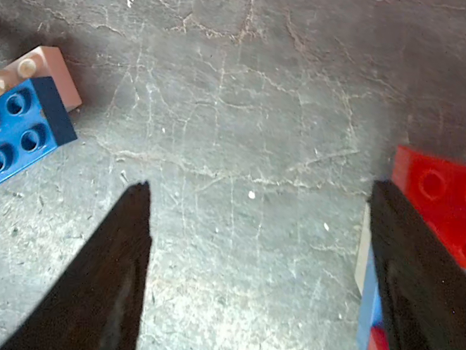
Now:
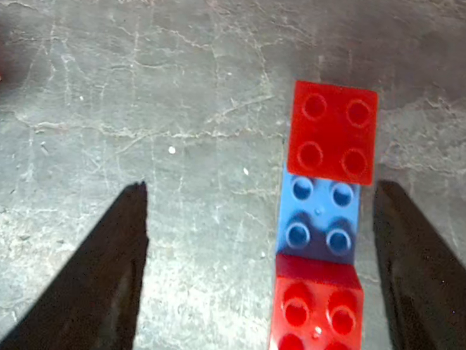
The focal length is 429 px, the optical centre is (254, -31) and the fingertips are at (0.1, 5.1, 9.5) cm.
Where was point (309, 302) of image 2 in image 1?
out of view
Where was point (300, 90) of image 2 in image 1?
[409, 161]
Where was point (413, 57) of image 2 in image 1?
out of view
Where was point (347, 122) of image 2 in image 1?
out of view
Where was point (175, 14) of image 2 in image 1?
[263, 55]
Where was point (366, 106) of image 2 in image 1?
out of view
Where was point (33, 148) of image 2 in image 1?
[112, 176]
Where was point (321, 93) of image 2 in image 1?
[438, 170]
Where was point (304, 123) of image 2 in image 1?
[420, 201]
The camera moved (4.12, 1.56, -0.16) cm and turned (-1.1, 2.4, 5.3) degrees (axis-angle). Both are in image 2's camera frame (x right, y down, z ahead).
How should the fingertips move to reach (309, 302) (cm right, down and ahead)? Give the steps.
Same point in image 1: out of view, so can't triangulate
Depth by eye ≈ 15.0 cm
Right of the camera ≈ 1.9 cm
Down from the camera ≈ 10.9 cm
From the fingertips = (right, down, depth) - fingertips = (1.9, 10.9, 15.0) - (0.1, 5.1, 9.5) = (1.8, 5.8, 5.5) cm
Would closing now pinch that exact spot? no
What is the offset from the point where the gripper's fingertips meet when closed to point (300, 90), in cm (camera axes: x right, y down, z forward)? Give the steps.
Same point in image 1: (409, 161)
Lens distortion: small
Without the rotation = (409, 161) rotated by (1.1, -2.4, -5.3) degrees = (404, 135)
Disparity in x = 404 - 300 = 104 px
Pixels from centre = 404 - 254 = 150 px
Depth = (focal length * move right - pixels from centre * move ahead) / disparity = (429 * 4.12 - 150 * (-0.16)) / 104 = (1767.48 - (-24)) / 104 = 1791.48 / 104 = 17.2 cm
Right of the camera ≈ 1.9 cm
Down from the camera ≈ 4.6 cm
From the fingertips = (right, down, depth) - fingertips = (1.9, 4.6, 17.2) - (0.1, 5.1, 9.5) = (1.8, -0.5, 7.7) cm
Would closing now pinch that exact spot? no
